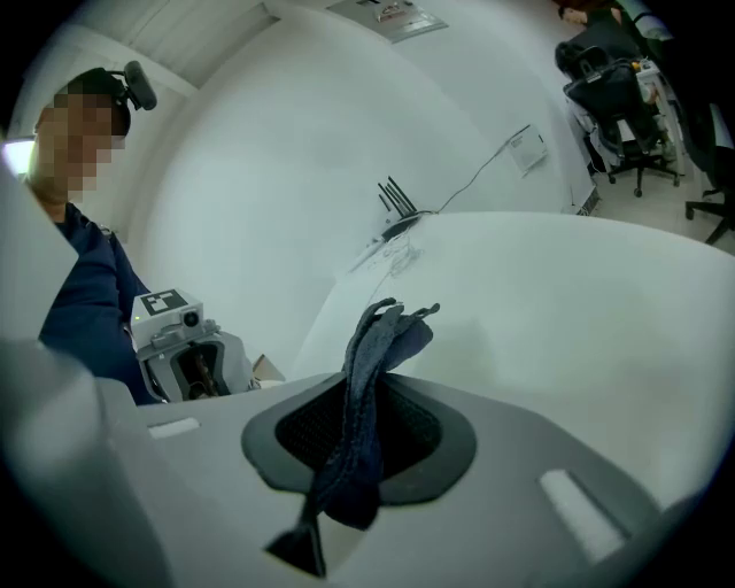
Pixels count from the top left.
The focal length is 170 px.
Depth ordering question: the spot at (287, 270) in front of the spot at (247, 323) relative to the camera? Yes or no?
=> yes
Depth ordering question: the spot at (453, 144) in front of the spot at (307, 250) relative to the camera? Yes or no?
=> yes
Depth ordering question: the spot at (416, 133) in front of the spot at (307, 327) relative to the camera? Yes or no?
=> yes
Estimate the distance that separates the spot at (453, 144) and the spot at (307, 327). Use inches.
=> 55.3 inches
